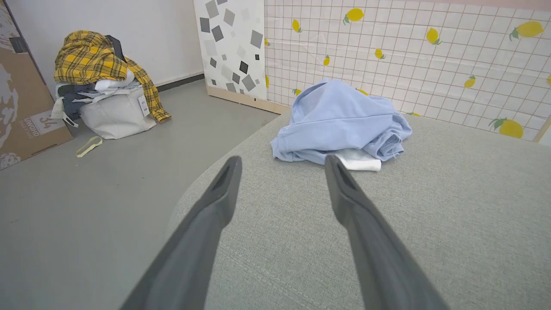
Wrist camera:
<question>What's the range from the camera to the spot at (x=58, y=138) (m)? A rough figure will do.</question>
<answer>1.10 m</answer>
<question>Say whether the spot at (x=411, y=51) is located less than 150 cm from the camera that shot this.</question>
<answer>Yes</answer>
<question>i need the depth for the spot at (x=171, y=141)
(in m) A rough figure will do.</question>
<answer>1.12 m</answer>
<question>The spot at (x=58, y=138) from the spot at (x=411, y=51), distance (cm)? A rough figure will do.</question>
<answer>180 cm</answer>
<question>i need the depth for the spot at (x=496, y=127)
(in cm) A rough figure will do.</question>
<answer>80 cm</answer>
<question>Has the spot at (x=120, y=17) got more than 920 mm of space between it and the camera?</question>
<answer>Yes</answer>
